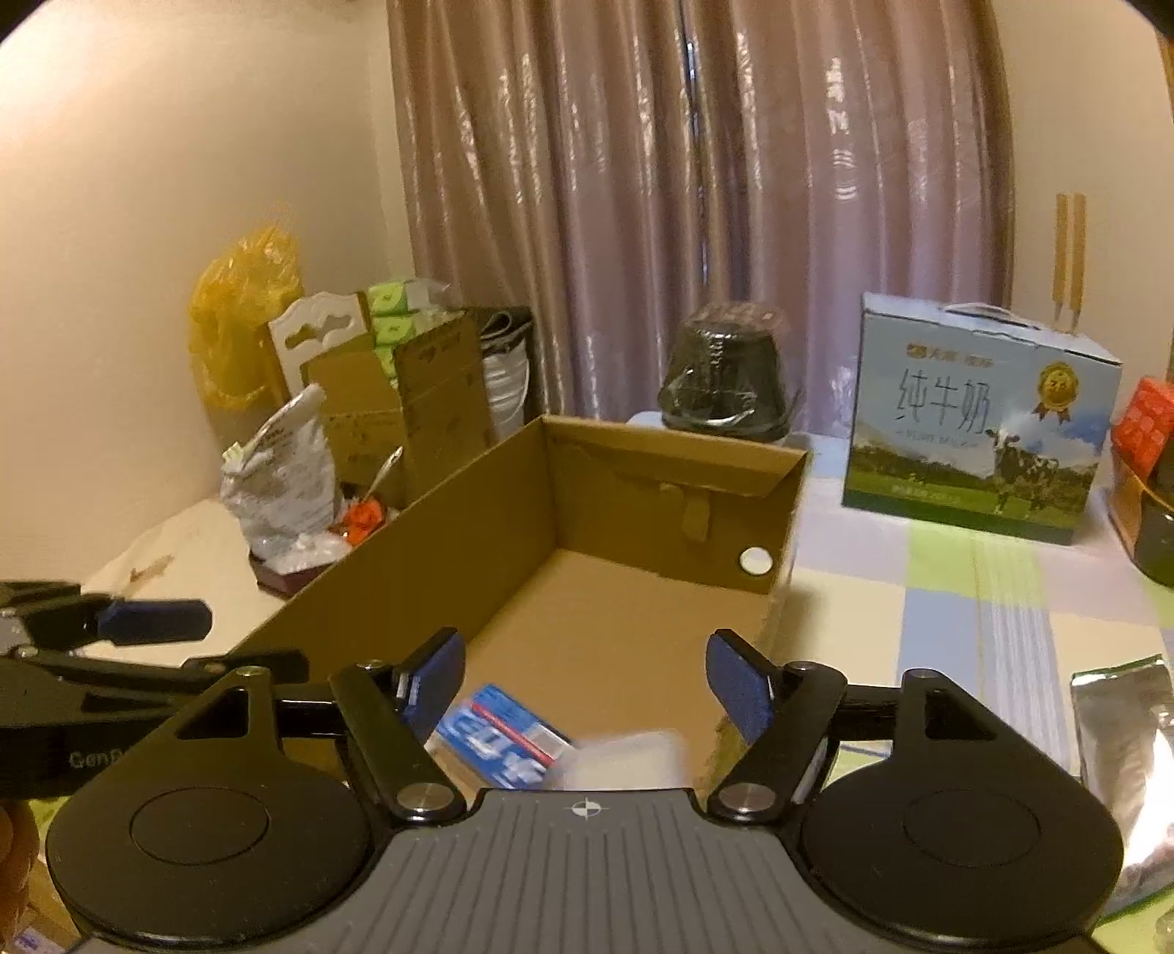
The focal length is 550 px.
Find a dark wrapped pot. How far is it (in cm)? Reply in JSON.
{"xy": [722, 390], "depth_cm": 46.4}
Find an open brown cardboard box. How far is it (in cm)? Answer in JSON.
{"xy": [455, 557], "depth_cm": 36.5}
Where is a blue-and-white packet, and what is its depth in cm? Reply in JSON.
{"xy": [500, 740], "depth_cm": 28.2}
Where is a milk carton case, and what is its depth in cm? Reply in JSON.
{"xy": [974, 431], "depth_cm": 40.9}
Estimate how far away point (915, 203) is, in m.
1.026
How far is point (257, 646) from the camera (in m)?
0.225
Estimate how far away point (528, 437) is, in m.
0.416
